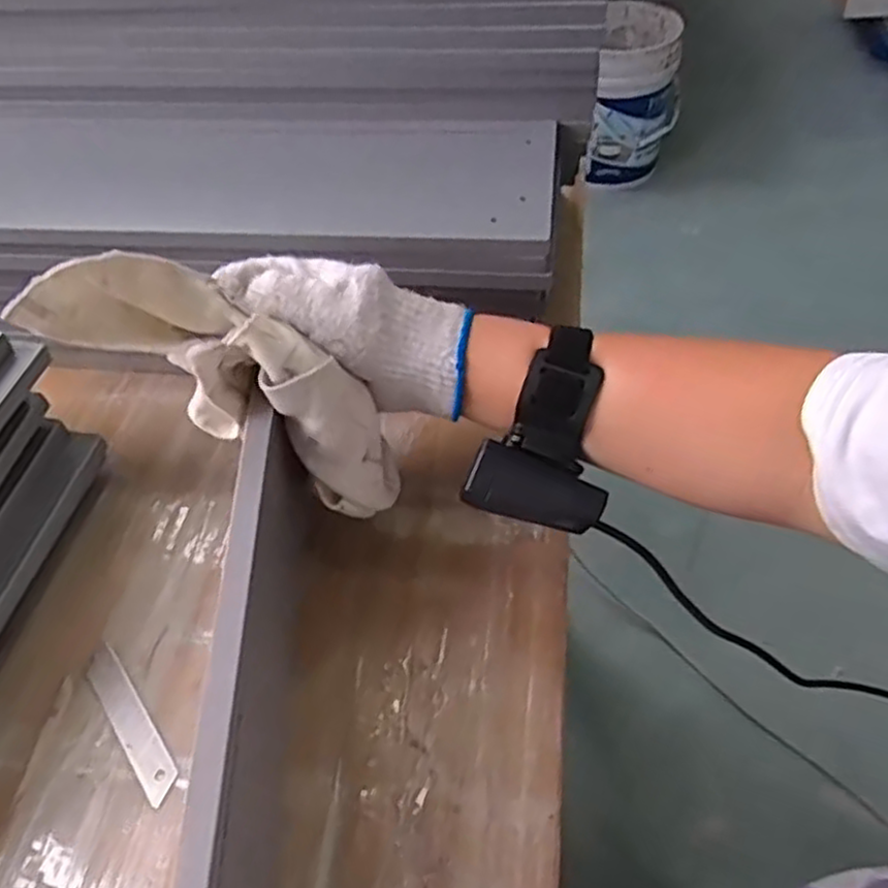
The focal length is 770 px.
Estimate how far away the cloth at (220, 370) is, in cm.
38.2
